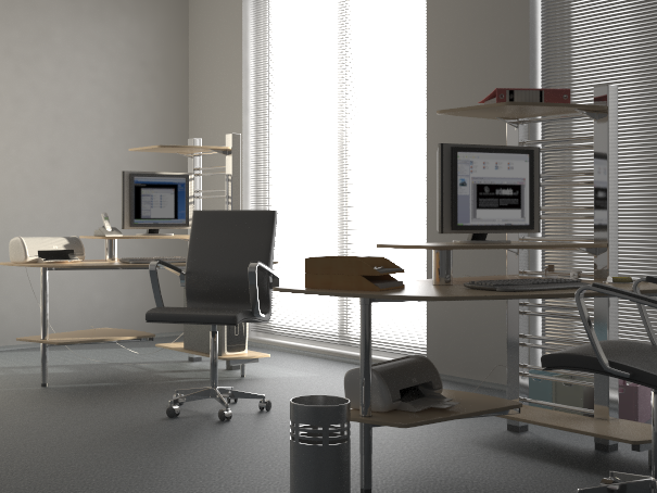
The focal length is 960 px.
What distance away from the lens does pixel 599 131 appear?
4.22 meters

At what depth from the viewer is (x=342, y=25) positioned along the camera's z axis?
271 inches

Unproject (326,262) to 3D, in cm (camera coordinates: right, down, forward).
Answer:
(-1, 6, 361)

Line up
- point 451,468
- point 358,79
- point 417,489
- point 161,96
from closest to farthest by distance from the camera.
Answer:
point 417,489, point 451,468, point 358,79, point 161,96

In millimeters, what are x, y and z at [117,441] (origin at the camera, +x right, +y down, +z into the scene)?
(-944, 873, 4280)

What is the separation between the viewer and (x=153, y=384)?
5.75m

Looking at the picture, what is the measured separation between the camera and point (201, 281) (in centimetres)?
519

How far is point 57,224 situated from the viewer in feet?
24.6

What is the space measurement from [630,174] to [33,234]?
14.6 feet

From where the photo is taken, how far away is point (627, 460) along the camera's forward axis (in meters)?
4.09

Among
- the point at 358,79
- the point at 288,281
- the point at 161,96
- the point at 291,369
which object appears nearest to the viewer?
the point at 291,369

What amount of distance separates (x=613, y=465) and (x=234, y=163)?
3.24 meters

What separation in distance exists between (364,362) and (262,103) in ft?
14.9

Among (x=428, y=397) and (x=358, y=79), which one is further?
(x=358, y=79)

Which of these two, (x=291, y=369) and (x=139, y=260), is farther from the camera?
(x=291, y=369)

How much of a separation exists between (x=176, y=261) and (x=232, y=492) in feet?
8.11

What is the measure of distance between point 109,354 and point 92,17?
2.74 metres

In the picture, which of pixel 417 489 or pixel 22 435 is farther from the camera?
pixel 22 435

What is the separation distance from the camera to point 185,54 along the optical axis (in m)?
8.23

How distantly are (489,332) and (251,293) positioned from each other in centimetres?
170

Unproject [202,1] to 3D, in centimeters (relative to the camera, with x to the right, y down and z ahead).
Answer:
(-107, -208, 808)

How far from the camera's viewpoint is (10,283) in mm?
7250

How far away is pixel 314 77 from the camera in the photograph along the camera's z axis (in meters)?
7.07
